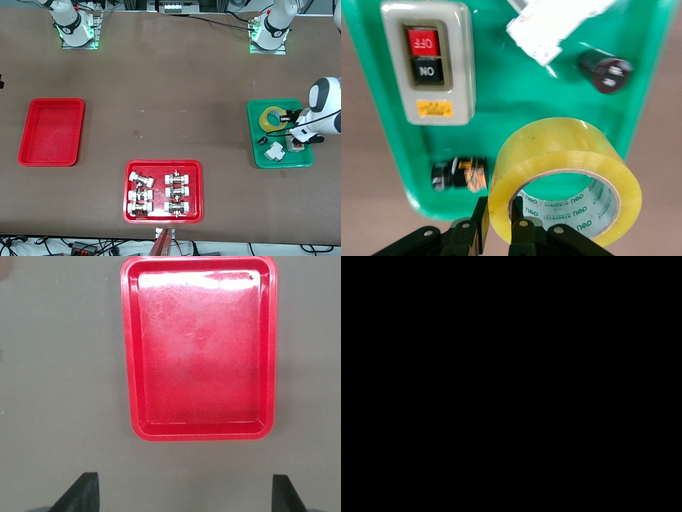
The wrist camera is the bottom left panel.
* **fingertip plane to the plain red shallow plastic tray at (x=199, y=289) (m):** 0.385
